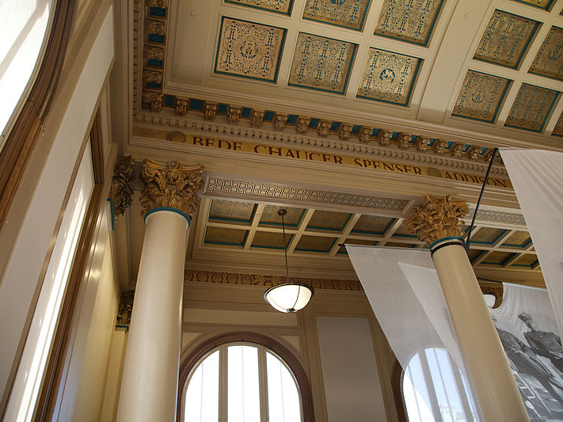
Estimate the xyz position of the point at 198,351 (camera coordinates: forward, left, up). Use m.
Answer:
(6.94, 1.38, -2.33)

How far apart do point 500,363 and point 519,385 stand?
1769 millimetres

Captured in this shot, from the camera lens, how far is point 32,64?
1671 mm

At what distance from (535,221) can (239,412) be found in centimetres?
517

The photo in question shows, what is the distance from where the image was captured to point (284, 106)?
17.3 ft

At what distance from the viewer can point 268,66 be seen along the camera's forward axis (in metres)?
5.16

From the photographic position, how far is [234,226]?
22.8 feet

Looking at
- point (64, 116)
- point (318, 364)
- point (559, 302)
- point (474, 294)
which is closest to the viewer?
point (64, 116)

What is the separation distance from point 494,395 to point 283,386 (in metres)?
3.84

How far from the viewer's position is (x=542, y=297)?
609 cm

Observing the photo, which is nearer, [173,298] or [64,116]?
[64,116]

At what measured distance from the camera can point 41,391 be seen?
276 centimetres

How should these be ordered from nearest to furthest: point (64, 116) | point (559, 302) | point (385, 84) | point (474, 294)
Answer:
1. point (64, 116)
2. point (559, 302)
3. point (474, 294)
4. point (385, 84)

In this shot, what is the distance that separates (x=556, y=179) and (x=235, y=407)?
5509 mm

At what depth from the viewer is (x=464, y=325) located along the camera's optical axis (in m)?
4.46

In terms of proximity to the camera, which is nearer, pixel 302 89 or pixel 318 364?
pixel 302 89

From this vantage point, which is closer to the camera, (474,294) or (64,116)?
(64,116)

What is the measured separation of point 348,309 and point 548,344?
3.41 meters

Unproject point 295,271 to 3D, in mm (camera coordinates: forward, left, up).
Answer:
(8147, -280, -1192)

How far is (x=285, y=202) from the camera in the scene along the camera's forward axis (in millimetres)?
5496

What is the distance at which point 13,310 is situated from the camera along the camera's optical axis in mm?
1617

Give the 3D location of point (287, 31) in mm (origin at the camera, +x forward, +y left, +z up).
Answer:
(4898, -66, 2112)

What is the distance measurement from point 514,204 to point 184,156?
4.81 metres
